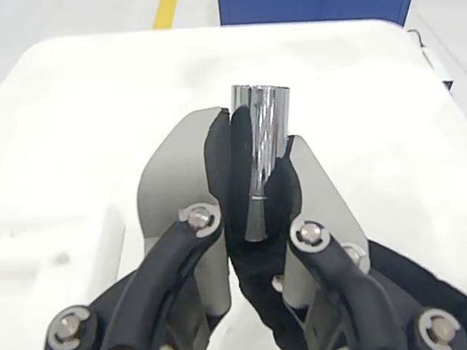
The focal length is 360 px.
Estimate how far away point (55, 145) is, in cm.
39.8
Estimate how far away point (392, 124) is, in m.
0.409
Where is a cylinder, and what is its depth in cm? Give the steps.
Location: (258, 107)
Endpoints: (254, 241), (260, 85)
Size in the image = √((260 - 254)² + (241 - 85)²) = 156 px
Physical size ≈ 4.8 cm
Distance = focal length × physical size / size in the image = 360 × 4.8 / 156 = 11.1 cm
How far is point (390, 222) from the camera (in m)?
0.319
